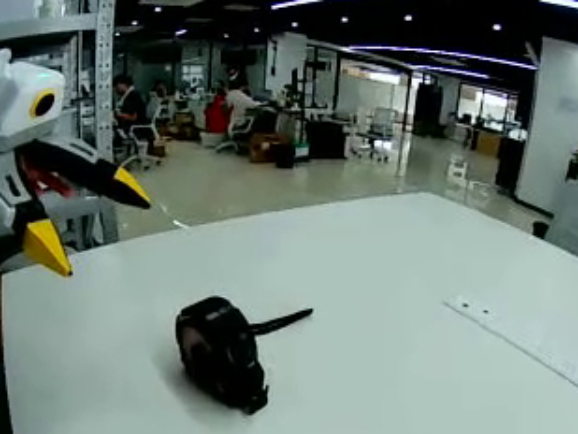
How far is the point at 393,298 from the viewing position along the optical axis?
548 mm

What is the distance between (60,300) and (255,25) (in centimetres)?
660.5

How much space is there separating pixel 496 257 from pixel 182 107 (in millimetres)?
5969

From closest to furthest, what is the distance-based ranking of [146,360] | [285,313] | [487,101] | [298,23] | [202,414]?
[202,414] → [146,360] → [285,313] → [487,101] → [298,23]

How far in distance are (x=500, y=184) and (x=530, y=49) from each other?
2179 millimetres

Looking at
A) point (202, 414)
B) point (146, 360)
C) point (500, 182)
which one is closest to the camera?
point (202, 414)

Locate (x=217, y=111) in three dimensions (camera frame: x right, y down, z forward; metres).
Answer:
(-1.010, -1.576, 5.608)

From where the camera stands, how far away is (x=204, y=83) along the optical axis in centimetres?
620.0

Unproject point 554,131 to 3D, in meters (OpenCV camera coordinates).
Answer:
(3.541, -1.353, 4.427)

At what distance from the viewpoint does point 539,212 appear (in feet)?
14.73

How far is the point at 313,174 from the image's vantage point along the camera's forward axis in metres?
4.66

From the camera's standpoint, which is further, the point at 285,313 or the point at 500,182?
the point at 500,182

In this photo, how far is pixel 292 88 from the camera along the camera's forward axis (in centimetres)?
555.3

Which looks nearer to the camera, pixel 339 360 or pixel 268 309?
pixel 339 360

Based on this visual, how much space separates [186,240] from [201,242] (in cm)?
3.1

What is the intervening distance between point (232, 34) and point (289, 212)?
6.19 meters

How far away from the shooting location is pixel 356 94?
6.05 meters

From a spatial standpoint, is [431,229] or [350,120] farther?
[350,120]

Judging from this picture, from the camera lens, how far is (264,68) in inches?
245.08

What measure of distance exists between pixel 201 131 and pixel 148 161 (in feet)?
4.90

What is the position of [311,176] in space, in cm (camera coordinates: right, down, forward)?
(25.4, -46.4, 450.8)

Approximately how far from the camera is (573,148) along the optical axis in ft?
13.79

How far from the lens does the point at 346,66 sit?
20.229 feet
